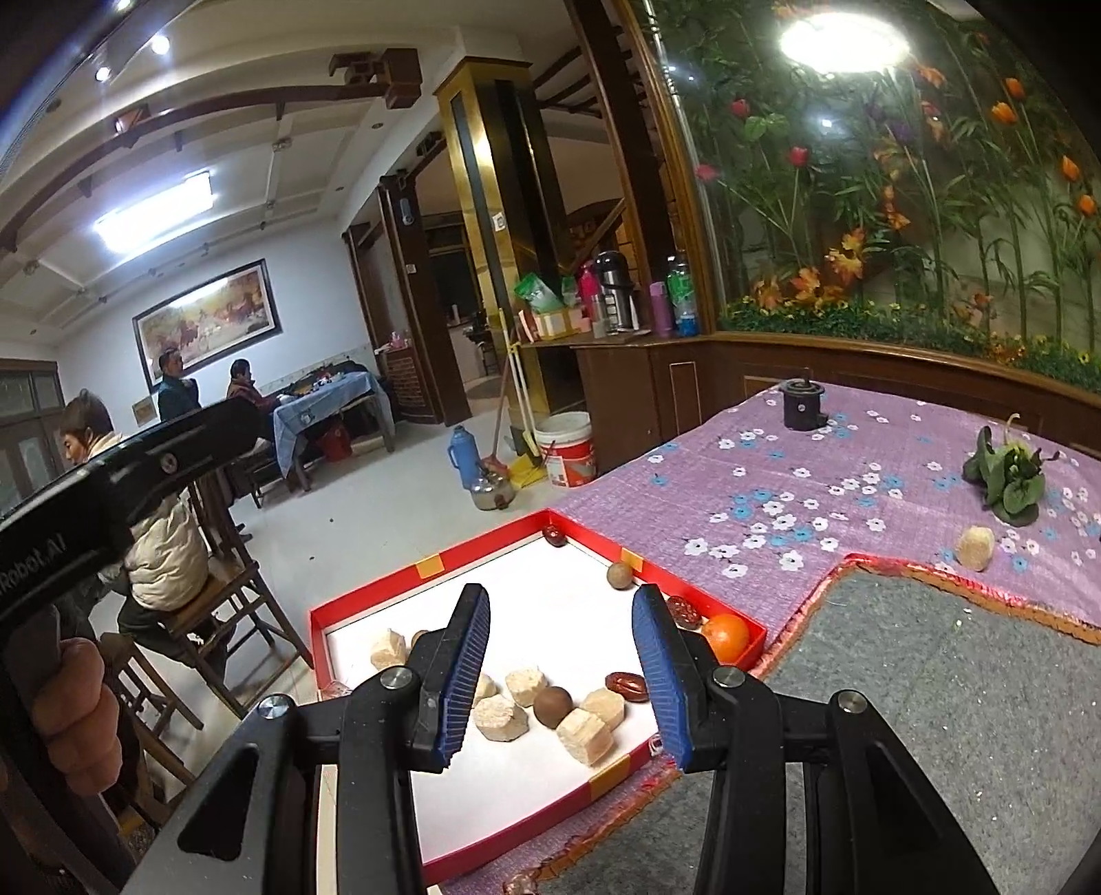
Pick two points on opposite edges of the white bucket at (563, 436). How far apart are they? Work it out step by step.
Physical size ≈ 25.7 cm
Edges: (543, 455), (592, 445)
Size in the image = √((592 - 543)² + (455 - 445)²) = 50 px
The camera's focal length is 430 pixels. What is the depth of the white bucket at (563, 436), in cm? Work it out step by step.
Distance = focal length × physical size / size in the image = 430 × 25.7 / 50 = 221.0 cm
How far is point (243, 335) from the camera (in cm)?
371.9
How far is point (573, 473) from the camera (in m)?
2.170
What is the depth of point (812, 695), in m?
0.205
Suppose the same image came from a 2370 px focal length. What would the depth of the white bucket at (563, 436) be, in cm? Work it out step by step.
Distance = focal length × physical size / size in the image = 2370 × 25.7 / 50 = 1218.2 cm
